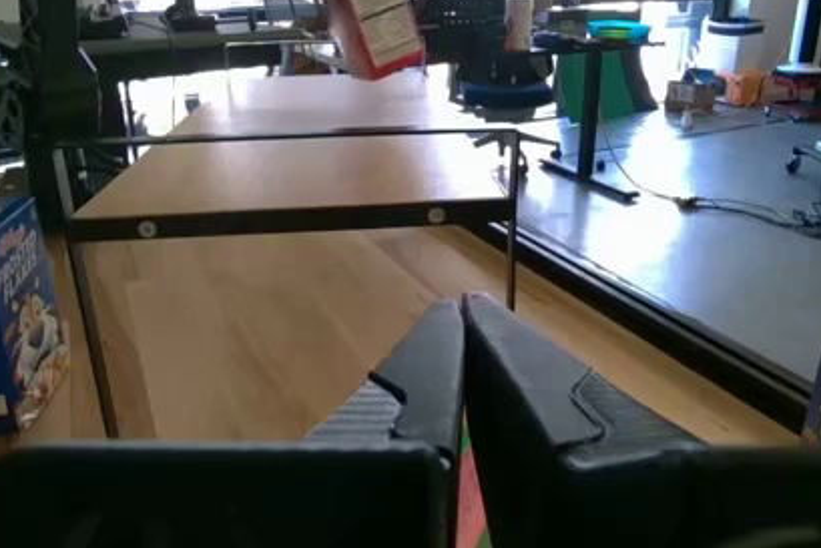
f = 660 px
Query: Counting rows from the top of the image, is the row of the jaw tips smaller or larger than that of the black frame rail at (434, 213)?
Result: larger
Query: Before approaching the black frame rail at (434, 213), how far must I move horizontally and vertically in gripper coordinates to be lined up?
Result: right 0.1 inches; down 2.0 inches
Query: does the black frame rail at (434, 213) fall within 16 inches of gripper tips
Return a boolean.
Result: true
